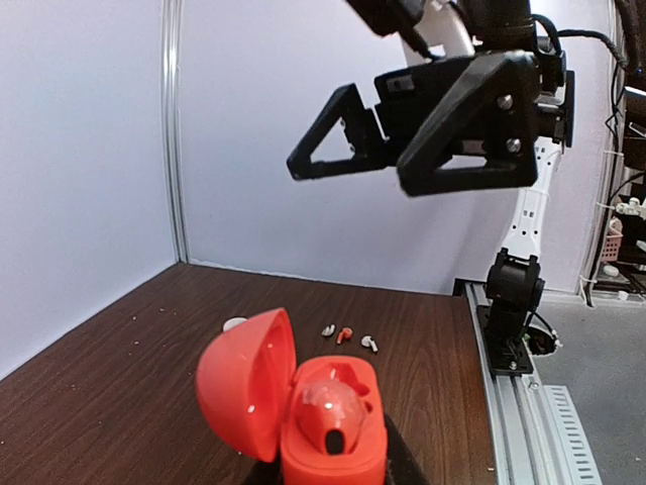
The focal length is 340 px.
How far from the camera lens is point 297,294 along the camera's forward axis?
0.674 m

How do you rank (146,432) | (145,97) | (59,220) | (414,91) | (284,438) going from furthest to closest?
(145,97)
(59,220)
(146,432)
(414,91)
(284,438)

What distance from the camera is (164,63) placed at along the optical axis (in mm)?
690

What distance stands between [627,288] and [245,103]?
1.076 metres

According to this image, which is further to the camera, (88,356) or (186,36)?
(186,36)

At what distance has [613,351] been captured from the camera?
17.33 inches

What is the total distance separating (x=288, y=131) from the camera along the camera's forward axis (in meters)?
0.709

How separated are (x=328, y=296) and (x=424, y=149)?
0.553 m

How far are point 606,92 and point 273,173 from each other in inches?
30.18

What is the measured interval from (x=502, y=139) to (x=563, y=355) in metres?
0.486

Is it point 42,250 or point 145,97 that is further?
point 145,97

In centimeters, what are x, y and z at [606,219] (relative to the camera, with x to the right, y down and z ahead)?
(58.4, -7.1, 55.9)

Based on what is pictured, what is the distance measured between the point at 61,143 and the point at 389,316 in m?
0.695

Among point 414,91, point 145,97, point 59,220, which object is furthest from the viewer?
point 145,97

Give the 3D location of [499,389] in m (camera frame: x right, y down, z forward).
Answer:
(0.229, 0.187, 0.402)

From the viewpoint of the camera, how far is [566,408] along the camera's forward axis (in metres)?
0.345

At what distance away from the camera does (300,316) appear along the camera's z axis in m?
0.593

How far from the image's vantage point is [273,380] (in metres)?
0.072

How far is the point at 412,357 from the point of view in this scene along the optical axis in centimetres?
48.5

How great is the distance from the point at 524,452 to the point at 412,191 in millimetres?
351

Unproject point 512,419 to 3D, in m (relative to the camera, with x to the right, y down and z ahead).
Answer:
(0.223, 0.206, 0.345)

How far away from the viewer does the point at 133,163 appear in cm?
67.1
